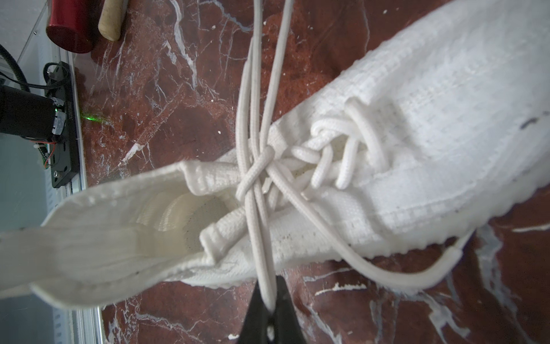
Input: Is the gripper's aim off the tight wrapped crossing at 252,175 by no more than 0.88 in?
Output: no
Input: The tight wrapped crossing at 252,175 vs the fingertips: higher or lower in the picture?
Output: higher
